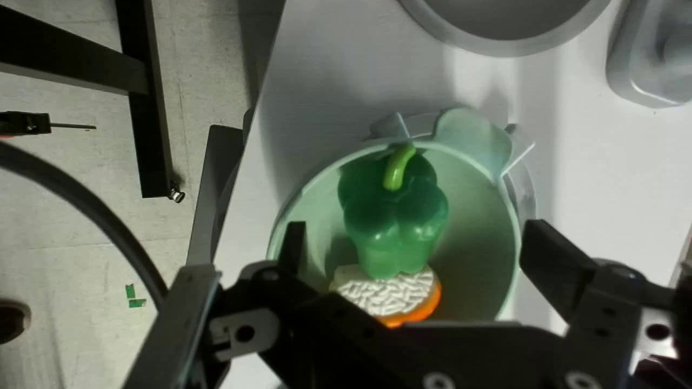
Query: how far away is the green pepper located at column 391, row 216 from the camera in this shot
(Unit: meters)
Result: Close to 0.162 m.
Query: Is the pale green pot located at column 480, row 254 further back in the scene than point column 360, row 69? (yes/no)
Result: No
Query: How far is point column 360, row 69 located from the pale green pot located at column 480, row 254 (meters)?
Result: That's roughly 0.127 m.
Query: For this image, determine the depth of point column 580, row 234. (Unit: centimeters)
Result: I'd estimate 26.0 cm.
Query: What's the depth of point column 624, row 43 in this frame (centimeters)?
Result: Somewhere near 23.5 cm.
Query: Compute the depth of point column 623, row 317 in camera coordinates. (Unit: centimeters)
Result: Close to 8.9 cm.
